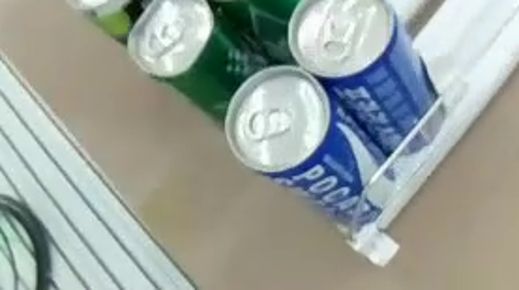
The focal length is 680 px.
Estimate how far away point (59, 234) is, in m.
0.73
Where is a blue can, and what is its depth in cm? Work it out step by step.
Location: (289, 130)
Opposite edges: (287, 186), (337, 105)
Size in pixels = sqrt((337 - 287)^2 + (186 - 105)^2) = 95 px
Real size: about 4.5 cm
Depth = focal length * real size / size in pixels = 680 * 4.5 / 95 = 32.2 cm
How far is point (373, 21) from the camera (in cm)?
30.8
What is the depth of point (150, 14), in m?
0.37
